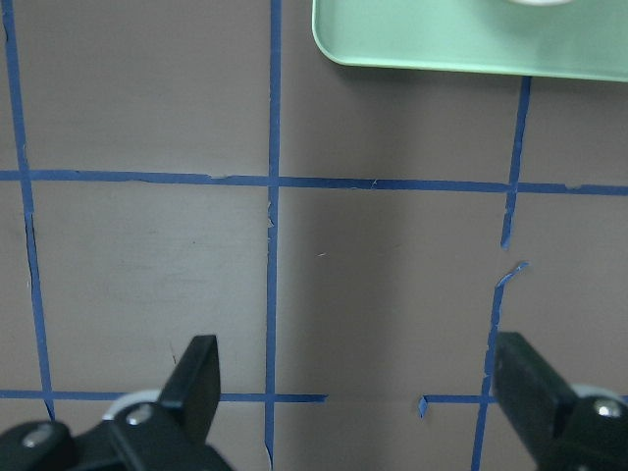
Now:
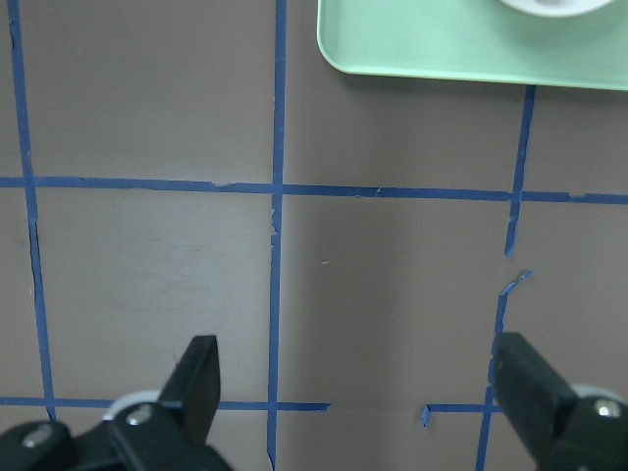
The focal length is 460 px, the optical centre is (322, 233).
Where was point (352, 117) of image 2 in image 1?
[348, 109]
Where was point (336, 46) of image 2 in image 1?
[331, 38]
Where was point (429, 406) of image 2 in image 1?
[426, 397]
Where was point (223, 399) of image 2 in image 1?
[220, 391]
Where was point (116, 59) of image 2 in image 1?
[111, 51]
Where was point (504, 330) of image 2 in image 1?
[501, 322]
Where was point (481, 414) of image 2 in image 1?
[477, 405]
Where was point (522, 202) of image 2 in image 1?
[518, 194]
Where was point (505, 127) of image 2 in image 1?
[501, 118]
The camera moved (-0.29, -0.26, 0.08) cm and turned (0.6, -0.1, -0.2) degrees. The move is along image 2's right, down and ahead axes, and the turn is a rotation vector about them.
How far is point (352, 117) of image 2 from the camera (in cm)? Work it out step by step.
Match in image 1: (348, 109)
Lens distortion: small
With the camera's turn undone = (348, 109) rotated by (-0.6, 0.1, 0.2) degrees = (349, 114)
Parallax in x = 349 - 352 = -3 px, too small to triangulate
Depth by eye ≈ 44.0 cm
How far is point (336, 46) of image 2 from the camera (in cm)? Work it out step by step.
Match in image 1: (331, 38)
Lens distortion: small
With the camera's turn undone = (331, 38) rotated by (-0.6, 0.1, 0.2) degrees = (332, 44)
Parallax in x = 332 - 336 = -4 px, too small to triangulate
Depth by eye ≈ 42.3 cm
